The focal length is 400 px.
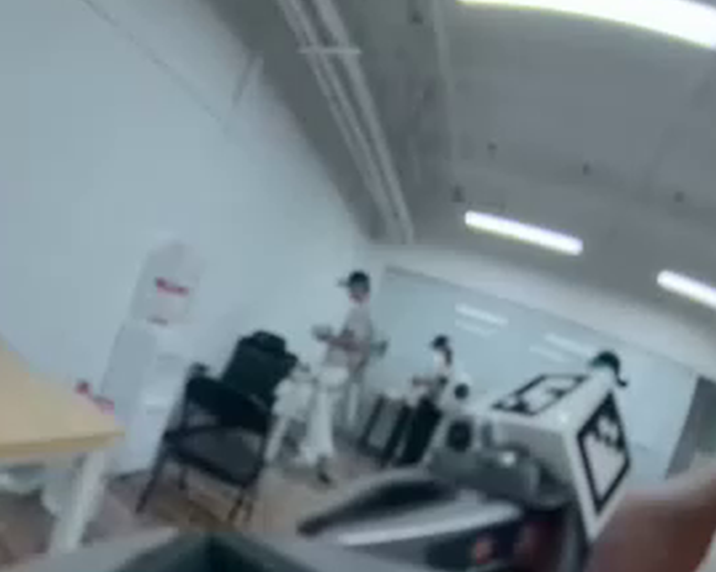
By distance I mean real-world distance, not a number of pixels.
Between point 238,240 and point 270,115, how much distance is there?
906mm

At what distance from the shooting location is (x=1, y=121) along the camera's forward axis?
1.019 meters

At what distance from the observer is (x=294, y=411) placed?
298.1 cm

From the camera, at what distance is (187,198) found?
209.5 cm

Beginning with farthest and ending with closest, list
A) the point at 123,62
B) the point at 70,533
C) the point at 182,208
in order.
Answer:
the point at 182,208 > the point at 123,62 > the point at 70,533

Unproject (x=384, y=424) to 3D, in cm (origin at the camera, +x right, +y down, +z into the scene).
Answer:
(35.8, 156.7, 461.6)

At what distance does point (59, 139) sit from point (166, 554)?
1.768m

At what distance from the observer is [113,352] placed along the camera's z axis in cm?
176.8

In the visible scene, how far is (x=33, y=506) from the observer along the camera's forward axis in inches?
43.43

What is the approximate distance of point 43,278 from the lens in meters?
1.318

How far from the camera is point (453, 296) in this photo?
15.779 ft

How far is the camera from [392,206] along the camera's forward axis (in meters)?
4.448

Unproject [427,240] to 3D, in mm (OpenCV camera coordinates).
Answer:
(840, -545, 5131)

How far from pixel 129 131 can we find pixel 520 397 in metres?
1.929

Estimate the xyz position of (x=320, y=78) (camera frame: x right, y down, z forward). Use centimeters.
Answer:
(-17.5, -136.5, 258.1)

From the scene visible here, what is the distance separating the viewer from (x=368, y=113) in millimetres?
2834

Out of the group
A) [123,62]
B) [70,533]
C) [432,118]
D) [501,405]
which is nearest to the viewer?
[501,405]

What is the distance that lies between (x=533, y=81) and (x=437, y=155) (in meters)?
1.570

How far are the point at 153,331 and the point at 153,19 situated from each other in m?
1.544

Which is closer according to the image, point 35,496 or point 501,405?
point 501,405

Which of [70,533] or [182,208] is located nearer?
[70,533]

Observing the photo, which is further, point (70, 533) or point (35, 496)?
point (35, 496)

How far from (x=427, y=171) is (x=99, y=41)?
3.996 m
